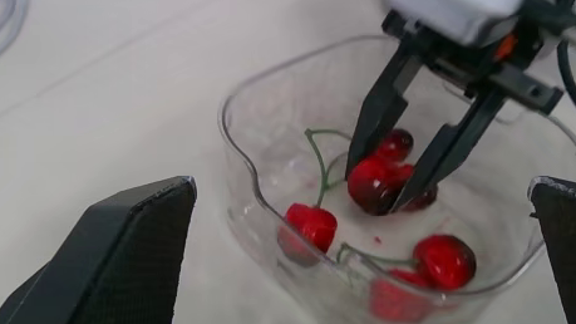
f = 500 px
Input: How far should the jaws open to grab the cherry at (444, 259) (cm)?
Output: 3.0 centimeters
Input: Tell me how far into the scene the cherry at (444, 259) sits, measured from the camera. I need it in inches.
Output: 9.9 inches
